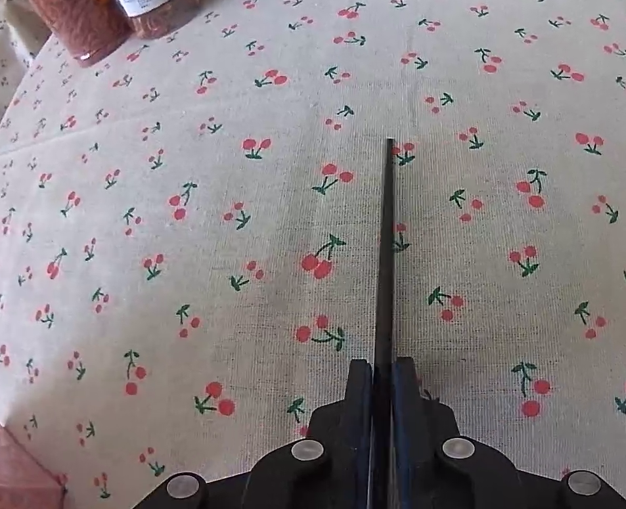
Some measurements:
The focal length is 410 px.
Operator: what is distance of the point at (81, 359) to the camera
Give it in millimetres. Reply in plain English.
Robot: The distance between the lens and the point at (81, 359) is 162 millimeters.
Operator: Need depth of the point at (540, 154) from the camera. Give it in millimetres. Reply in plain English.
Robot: Looking through the camera, the point at (540, 154) is about 145 millimeters away.
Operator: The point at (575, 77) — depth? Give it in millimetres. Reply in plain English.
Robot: From the lens, the point at (575, 77) is about 155 millimeters away.
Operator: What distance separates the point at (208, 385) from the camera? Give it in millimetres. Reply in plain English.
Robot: The depth of the point at (208, 385) is 142 millimeters.
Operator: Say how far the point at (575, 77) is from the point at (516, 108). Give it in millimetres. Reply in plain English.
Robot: In the real scene, the point at (575, 77) and the point at (516, 108) are separated by 44 millimeters, point to point.
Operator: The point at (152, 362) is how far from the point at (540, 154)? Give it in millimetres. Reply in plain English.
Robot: The point at (152, 362) lies at a distance from the point at (540, 154) of about 180 millimeters.
